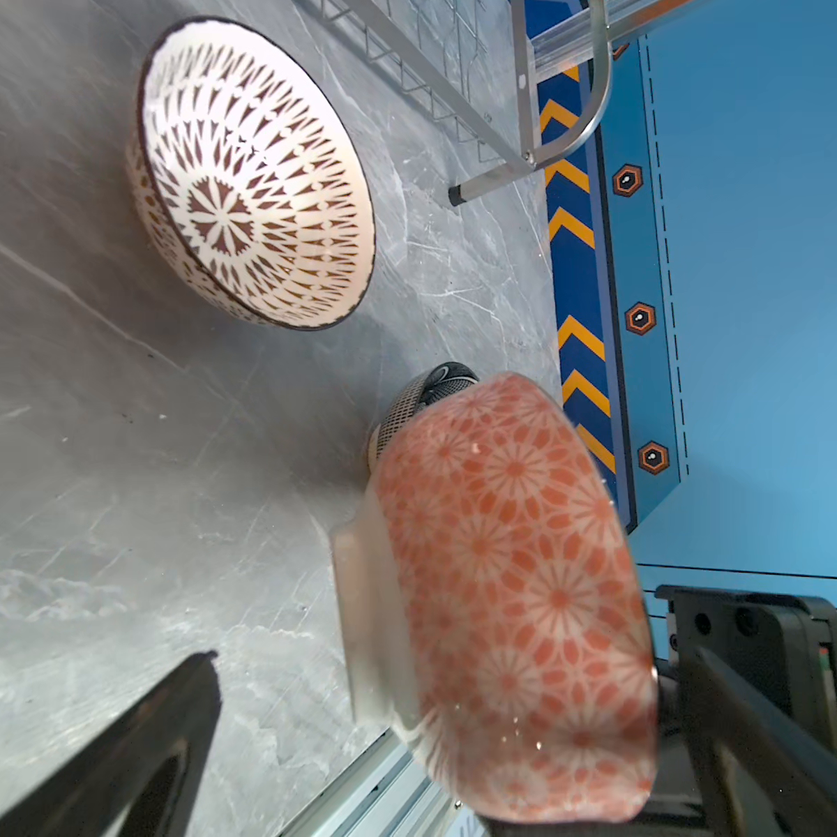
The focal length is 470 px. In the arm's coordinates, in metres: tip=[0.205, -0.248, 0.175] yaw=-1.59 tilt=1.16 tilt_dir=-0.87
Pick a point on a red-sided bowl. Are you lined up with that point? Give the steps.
Red-sided bowl: at (516, 594)
Where the gripper would land if it went straight down: (82, 601)
Error right in the picture ≈ 0.006 m
Error up in the picture ≈ 0.015 m
Picture right, in the arm's axes = (cos(yaw), sin(yaw)) = (cos(-1.59), sin(-1.59)) = (-0.019, -1.000)
Picture up, in the arm's axes = (-sin(yaw), cos(yaw)) = (1.000, -0.019)
Move = error right × picture right + error up × picture up = 0.006 × (-0.019, -1.000) + 0.015 × (1.000, -0.019) = (0.015, -0.006) m
New position = tip + move = (0.205, -0.248) + (0.015, -0.006) = (0.220, -0.254) m
Length of the move = √(0.015² + (-0.006)²) = 0.016 m
Lined up (within 0.02 m)? 0.016 < 0.02, so yes
